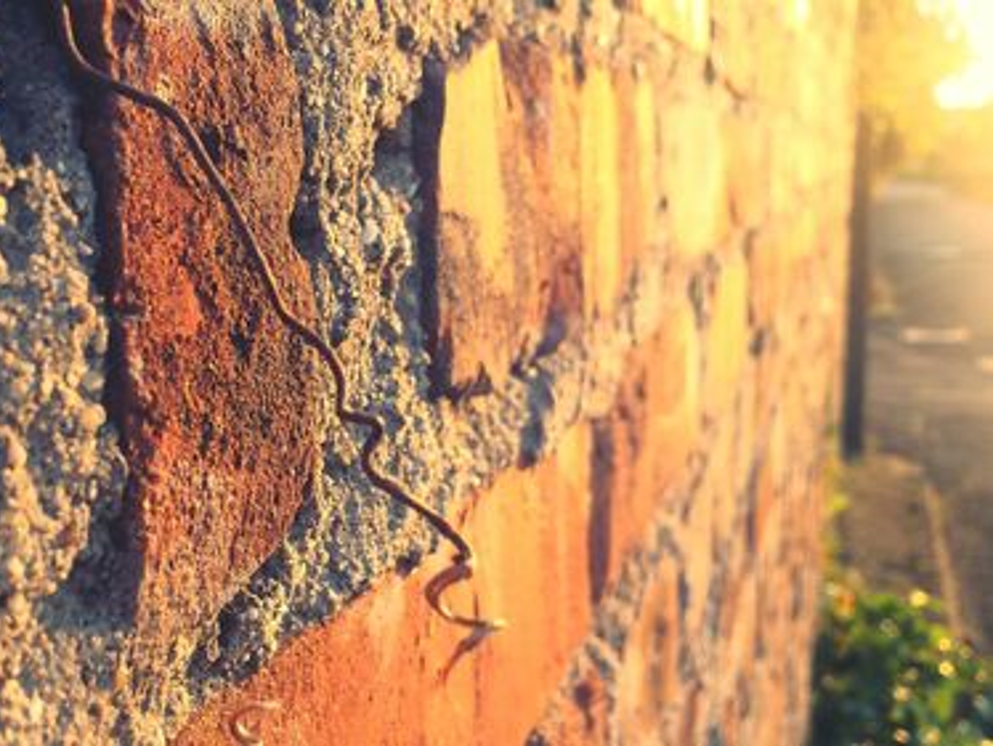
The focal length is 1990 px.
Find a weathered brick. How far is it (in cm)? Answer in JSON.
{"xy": [428, 646], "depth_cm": 38.9}
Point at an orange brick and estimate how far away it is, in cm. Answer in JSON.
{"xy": [500, 211], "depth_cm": 40.6}
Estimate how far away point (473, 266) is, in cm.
39.5
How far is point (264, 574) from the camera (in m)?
0.336
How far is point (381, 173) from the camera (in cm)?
36.7
